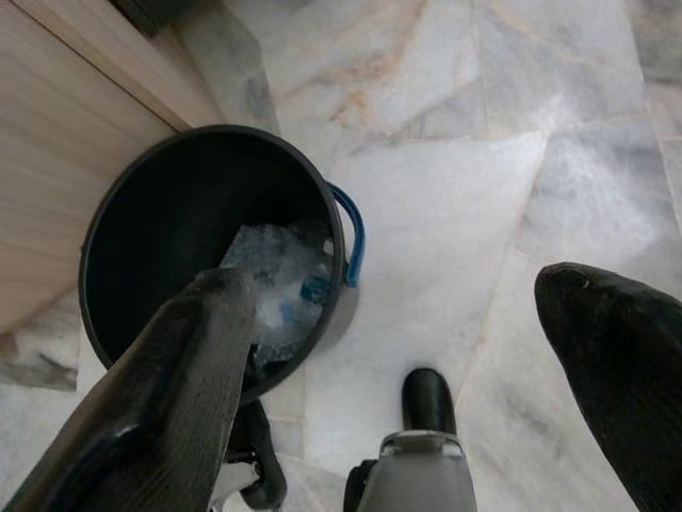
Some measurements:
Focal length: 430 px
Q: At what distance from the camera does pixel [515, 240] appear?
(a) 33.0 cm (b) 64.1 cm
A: b
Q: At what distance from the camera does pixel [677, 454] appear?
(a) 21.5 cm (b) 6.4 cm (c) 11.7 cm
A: b
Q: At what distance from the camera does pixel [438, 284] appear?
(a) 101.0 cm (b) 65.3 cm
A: b
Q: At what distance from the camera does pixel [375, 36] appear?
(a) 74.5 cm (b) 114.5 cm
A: a
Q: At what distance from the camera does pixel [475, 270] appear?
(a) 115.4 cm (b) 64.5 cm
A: b
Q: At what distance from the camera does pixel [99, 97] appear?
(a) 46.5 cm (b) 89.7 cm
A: a
